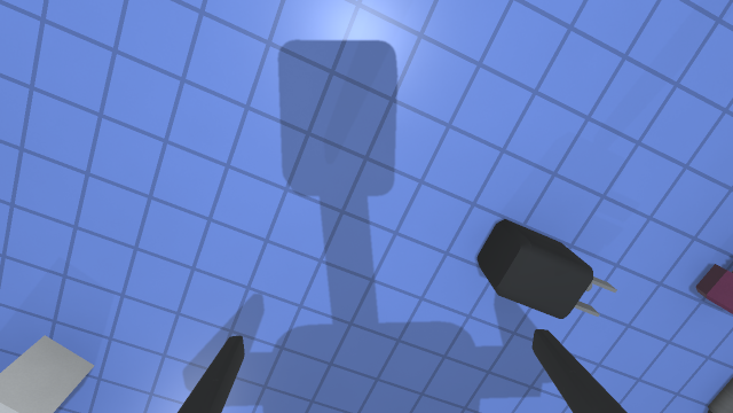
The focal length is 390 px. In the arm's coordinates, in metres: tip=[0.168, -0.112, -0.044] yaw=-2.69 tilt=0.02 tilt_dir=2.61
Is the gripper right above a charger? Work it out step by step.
Charger: at (536, 271)
Spot straight below the gripper: (380, 276)
Gap right in the image ≈ 0.058 m
Gap up in the image ≈ 0.019 m
Image right, in the arm's axes = (cos(yaw), sin(yaw)) = (cos(-2.69), sin(-2.69)) = (-0.900, -0.436)
Image up, in the arm's axes = (-sin(yaw), cos(yaw)) = (0.436, -0.900)
Move = gap right * image right + gap up * image up = 0.058 * (-0.900, -0.436) + 0.019 * (0.436, -0.900) = (-0.044, -0.042) m
New position = tip + move = (0.168, -0.112) + (-0.044, -0.042) = (0.124, -0.154) m
Length of the move = sqrt((-0.044)^2 + (-0.042)^2) = 0.061 m
Lined up (within 0.02 m)? 0.061 >= 0.02, so no
